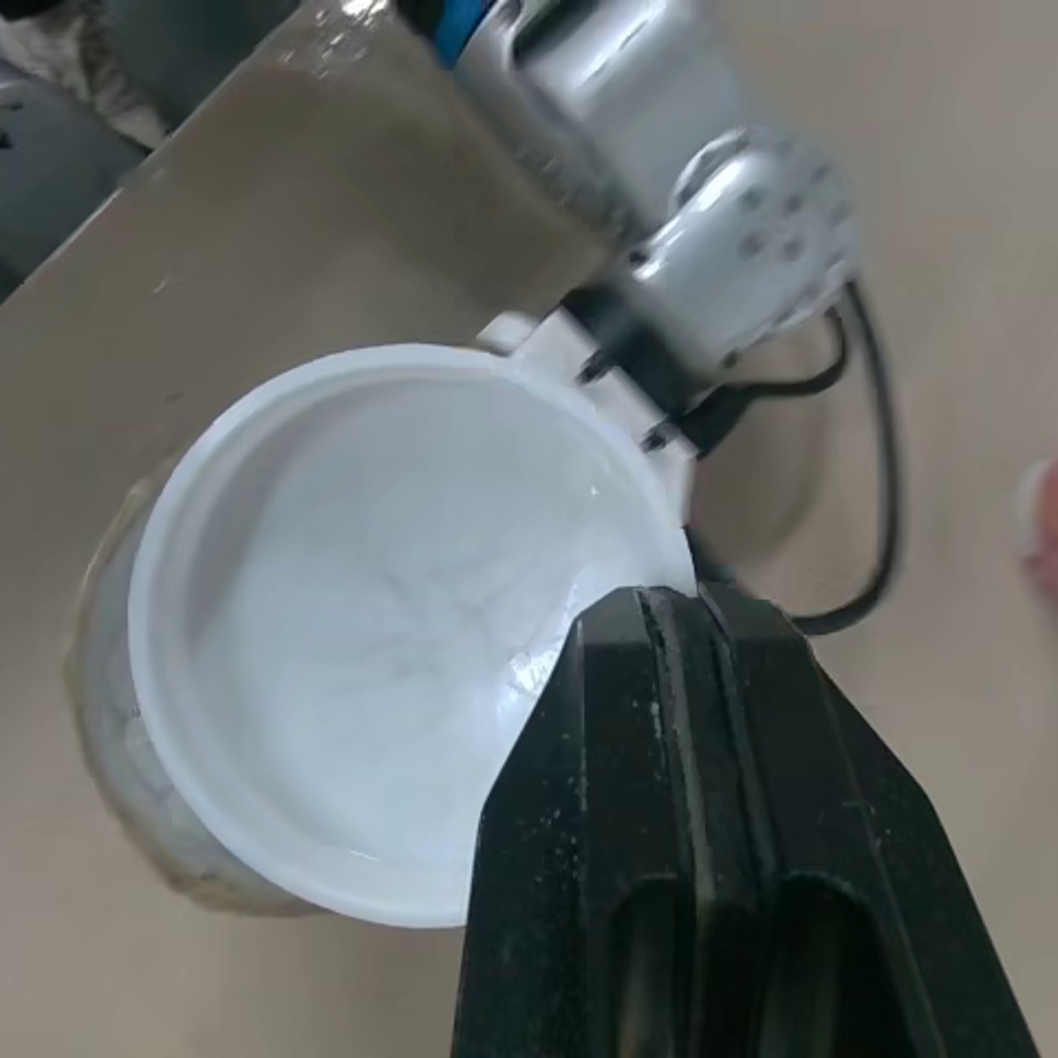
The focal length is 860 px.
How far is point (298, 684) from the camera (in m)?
0.11
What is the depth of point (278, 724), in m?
0.10
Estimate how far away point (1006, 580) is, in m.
0.32
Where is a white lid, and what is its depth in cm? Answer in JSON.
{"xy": [378, 549], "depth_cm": 11.0}
